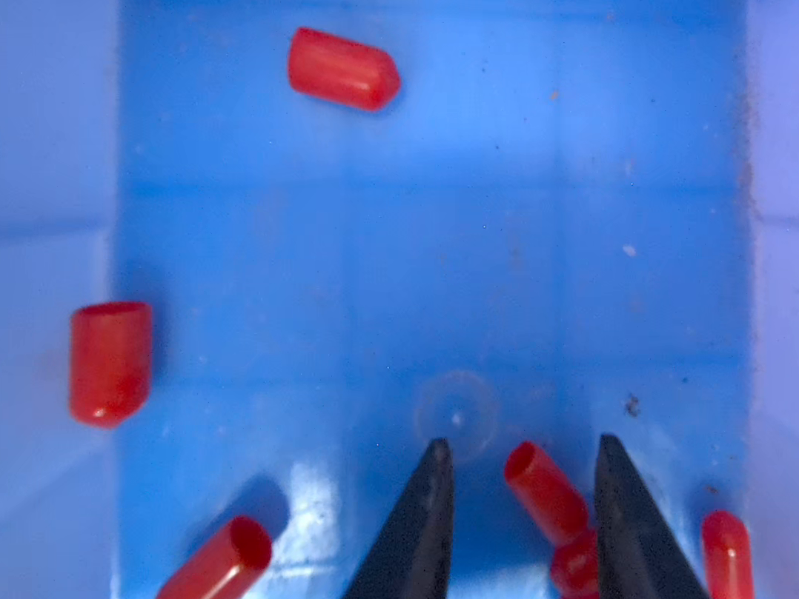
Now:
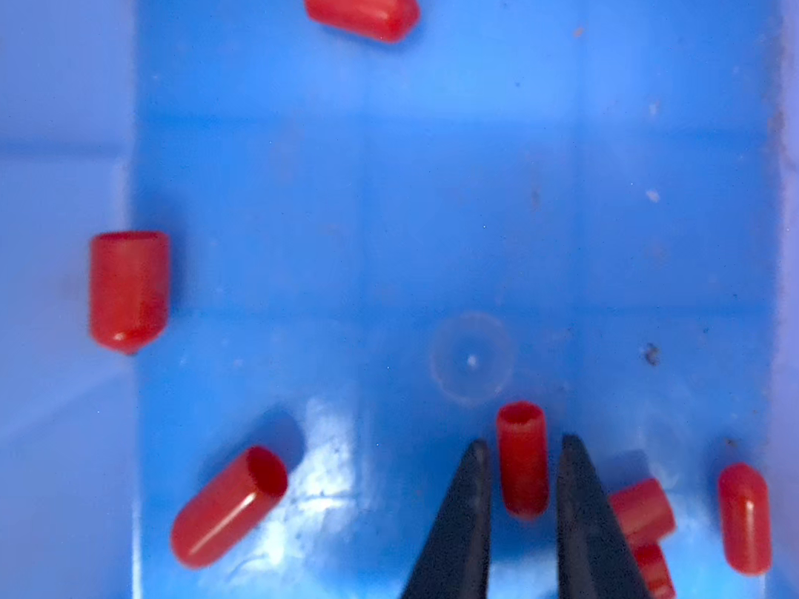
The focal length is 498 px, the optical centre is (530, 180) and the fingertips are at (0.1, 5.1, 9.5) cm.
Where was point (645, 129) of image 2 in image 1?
[621, 187]
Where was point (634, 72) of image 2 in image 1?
[610, 132]
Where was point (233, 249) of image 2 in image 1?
[216, 317]
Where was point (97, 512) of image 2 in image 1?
[74, 594]
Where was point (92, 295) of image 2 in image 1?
[73, 371]
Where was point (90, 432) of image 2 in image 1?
[69, 512]
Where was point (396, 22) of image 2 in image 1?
[378, 92]
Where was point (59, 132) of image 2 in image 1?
[41, 211]
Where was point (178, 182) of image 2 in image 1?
[160, 251]
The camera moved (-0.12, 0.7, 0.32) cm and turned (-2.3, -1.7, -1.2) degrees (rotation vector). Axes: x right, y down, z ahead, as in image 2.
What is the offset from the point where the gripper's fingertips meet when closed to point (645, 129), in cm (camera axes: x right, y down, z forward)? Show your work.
In image 1: (621, 187)
Lens distortion: small, but non-square pixels can throw off triangulation
Estimated depth ≈ 10.2 cm
Right of the camera = (x - centre x) * depth / focal length = (645 - 530) * 10.2 / 498 = 2.4 cm
Down from the camera = (y - centre y) * depth / focal length = (129 - 180) * 10.2 / 498 = -1.0 cm
From the fingertips = (right, down, depth) - fingertips = (2.4, -1.0, 10.2) - (0.1, 5.1, 9.5) = (2.3, -6.1, 0.7) cm
Between the fingers? no
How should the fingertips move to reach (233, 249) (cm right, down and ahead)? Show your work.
In image 1: (216, 317)
Lens distortion: small, but non-square pixels can throw off triangulation
Estimated depth ≈ 9.4 cm
Right of the camera = (x - centre x) * depth / focal length = (233 - 530) * 9.4 / 498 = -5.6 cm
Down from the camera = (y - centre y) * depth / focal length = (249 - 180) * 9.4 / 498 = 1.3 cm
From the fingertips = (right, down, depth) - fingertips = (-5.6, 1.3, 9.4) - (0.1, 5.1, 9.5) = (-5.7, -3.8, -0.1) cm
Between the fingers? no
